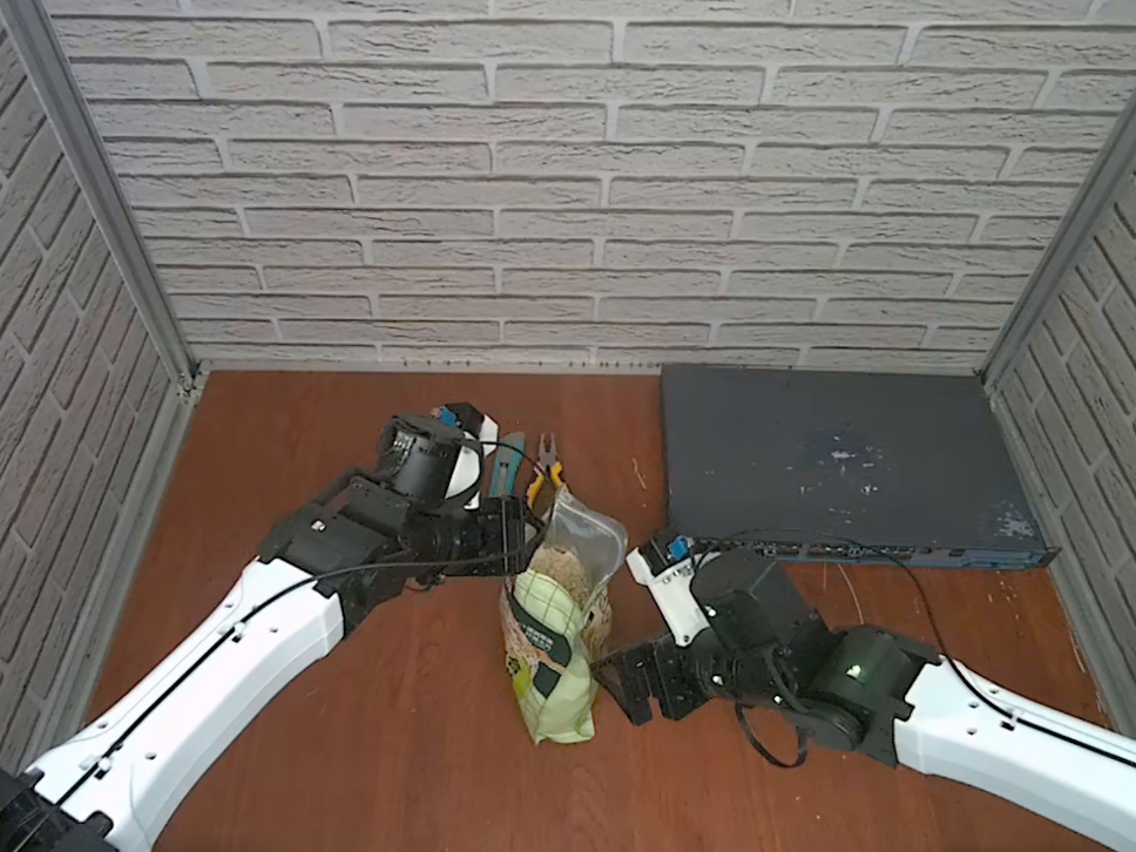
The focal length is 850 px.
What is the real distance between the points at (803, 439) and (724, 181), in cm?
34.2
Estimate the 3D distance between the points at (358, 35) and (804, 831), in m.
0.937
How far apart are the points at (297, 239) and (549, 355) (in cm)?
38.5
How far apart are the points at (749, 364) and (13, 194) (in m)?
0.950
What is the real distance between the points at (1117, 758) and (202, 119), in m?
1.033
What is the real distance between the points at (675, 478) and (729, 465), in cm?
7.6
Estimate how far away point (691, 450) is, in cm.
110.1
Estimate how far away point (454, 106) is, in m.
0.965
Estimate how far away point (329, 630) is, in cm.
53.4
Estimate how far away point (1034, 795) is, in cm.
49.6
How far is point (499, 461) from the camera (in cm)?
111.2
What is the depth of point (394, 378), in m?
1.248
